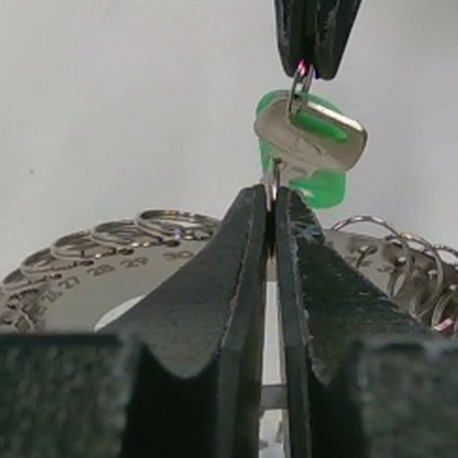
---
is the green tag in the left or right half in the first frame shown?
Right.

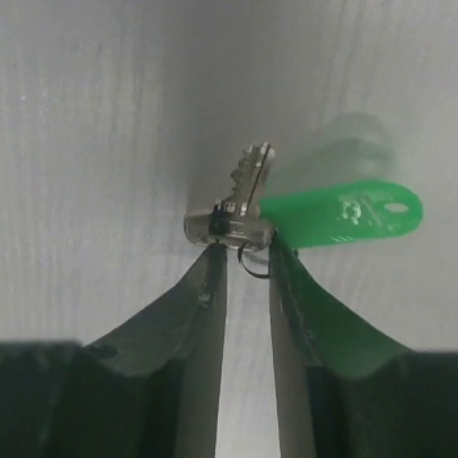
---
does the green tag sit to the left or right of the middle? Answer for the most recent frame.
Right.

